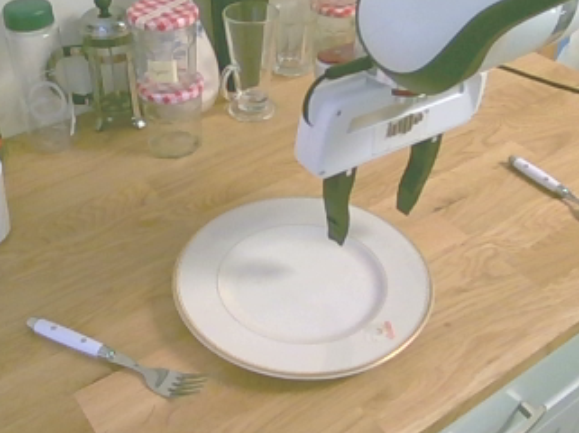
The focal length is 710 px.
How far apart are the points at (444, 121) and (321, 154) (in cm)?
14.5
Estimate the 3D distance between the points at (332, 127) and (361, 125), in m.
0.035
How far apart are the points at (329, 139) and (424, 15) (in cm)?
18.1
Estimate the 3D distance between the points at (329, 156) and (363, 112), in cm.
4.6
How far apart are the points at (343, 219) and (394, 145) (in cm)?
8.4
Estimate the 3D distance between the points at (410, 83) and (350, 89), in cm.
12.5
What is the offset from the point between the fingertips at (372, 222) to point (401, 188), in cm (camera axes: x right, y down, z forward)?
3.1, -3.5, 0.9
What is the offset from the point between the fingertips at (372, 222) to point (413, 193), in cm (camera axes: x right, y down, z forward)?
4.0, -2.9, -0.6
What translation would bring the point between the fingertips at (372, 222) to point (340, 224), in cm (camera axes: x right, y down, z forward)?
-3.9, 0.0, -4.1
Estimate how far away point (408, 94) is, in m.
0.591
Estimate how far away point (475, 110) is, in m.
0.672
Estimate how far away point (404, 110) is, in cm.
61.9
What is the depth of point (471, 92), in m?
0.655
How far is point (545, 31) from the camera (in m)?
0.456
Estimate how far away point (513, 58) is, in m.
0.459
